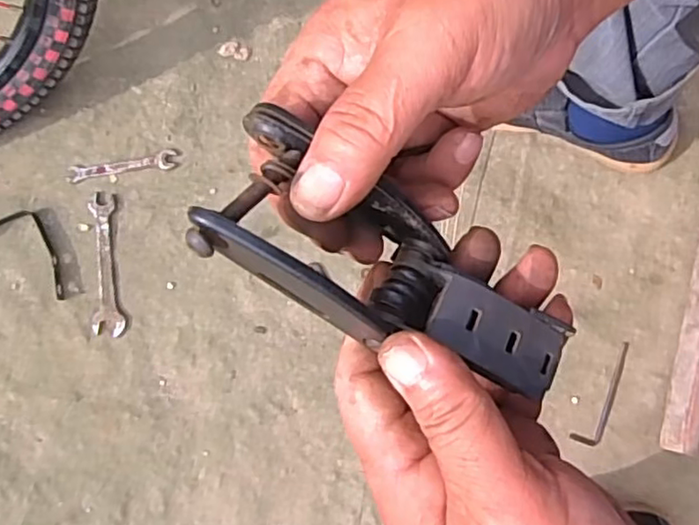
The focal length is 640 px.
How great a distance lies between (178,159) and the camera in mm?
688

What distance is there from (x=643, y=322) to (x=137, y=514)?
550mm

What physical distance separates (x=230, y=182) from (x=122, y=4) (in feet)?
0.807

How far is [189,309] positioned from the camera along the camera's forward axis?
2.201 ft

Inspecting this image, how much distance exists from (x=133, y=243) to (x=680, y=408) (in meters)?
0.587

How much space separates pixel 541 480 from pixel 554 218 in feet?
1.804

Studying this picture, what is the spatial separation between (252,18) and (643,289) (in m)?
0.527

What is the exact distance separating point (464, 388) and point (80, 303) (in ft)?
1.850

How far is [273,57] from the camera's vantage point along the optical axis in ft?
2.335

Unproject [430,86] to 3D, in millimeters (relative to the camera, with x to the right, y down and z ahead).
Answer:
(23, -50, 177)

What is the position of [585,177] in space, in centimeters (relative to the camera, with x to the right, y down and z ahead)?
(26.2, -9.4, 70.1)

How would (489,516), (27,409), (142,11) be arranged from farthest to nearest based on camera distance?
(142,11), (27,409), (489,516)

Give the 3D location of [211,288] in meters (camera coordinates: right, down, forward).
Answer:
(-0.144, 0.027, 0.674)

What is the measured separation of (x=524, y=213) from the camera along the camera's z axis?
0.693 m

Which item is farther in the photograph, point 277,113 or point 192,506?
point 192,506

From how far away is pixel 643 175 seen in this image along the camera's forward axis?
69.7 centimetres

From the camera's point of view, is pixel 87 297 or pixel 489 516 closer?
pixel 489 516

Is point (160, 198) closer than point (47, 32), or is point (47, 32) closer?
point (47, 32)

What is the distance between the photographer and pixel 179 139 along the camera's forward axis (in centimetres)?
69.2

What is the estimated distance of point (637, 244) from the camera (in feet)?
2.276

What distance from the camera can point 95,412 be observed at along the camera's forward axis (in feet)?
2.142

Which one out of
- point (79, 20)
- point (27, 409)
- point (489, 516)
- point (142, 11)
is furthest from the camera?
point (142, 11)

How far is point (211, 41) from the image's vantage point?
71.0cm
